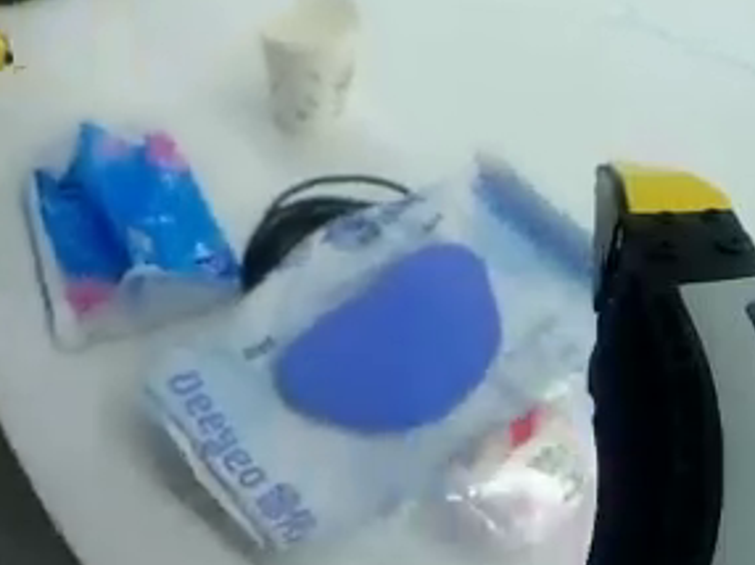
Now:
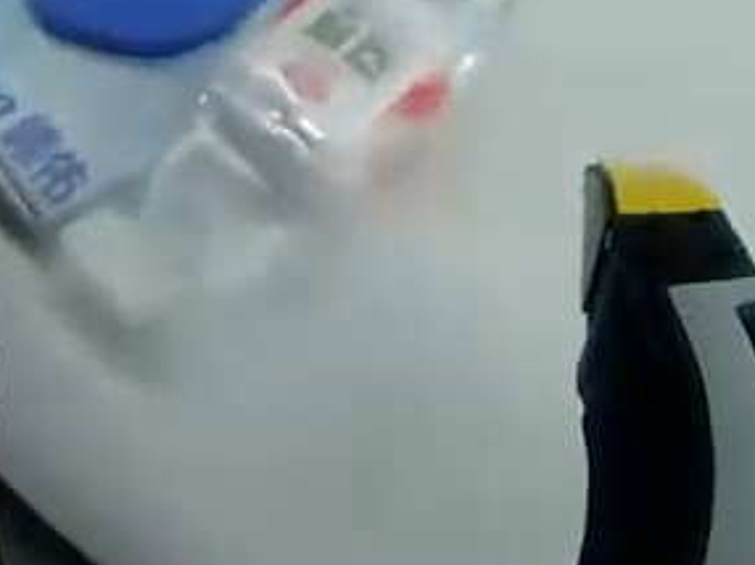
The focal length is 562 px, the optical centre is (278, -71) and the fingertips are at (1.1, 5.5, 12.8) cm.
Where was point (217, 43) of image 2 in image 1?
[436, 424]
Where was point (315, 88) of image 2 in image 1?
[527, 508]
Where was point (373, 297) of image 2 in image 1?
out of view
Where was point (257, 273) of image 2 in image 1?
out of view
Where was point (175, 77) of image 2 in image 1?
[396, 448]
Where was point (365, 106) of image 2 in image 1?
[559, 511]
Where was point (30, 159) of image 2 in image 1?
[275, 516]
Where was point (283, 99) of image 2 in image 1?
[501, 513]
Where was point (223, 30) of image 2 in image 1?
[442, 413]
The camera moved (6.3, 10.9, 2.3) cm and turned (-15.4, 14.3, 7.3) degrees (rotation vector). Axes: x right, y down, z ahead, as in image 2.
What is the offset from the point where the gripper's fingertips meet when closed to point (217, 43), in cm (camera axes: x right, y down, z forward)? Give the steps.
Match in image 1: (436, 424)
Lens distortion: too large to triangulate
Depth by eye ≈ 19.5 cm
Right of the camera = (x - centre x) * depth / focal length = (217 - 278) * 19.5 / 562 = -2.1 cm
Down from the camera = (y - centre y) * depth / focal length = (43 - (-71)) * 19.5 / 562 = 4.0 cm
From the fingertips = (right, down, depth) - fingertips = (-2.1, 4.0, 19.5) - (1.1, 5.5, 12.8) = (-3.2, -1.5, 6.7) cm
Between the fingers? no
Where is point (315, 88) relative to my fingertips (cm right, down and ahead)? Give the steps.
Match in image 1: (527, 508)
Lens distortion: too large to triangulate
Depth by eye ≈ 13.9 cm
Right of the camera ≈ 1.0 cm
Down from the camera ≈ 4.1 cm
From the fingertips = (right, down, depth) - fingertips = (1.0, 4.1, 13.9) - (1.1, 5.5, 12.8) = (-0.1, -1.4, 1.1) cm
Between the fingers? maybe
